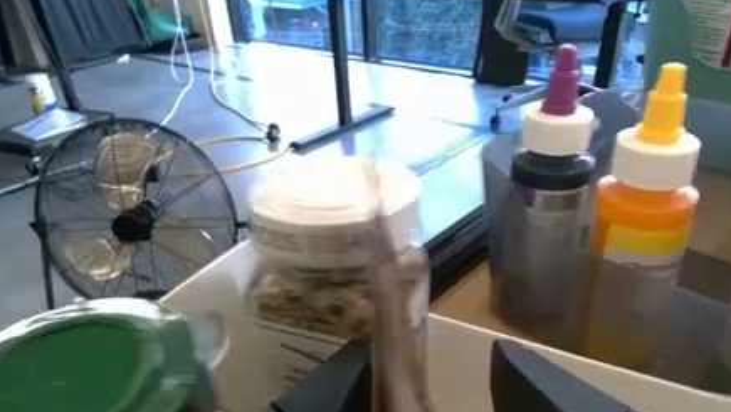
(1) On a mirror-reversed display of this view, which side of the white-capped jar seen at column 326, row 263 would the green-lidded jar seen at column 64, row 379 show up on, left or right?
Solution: Right
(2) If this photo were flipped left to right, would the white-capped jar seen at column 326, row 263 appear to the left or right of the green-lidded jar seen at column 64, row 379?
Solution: Left
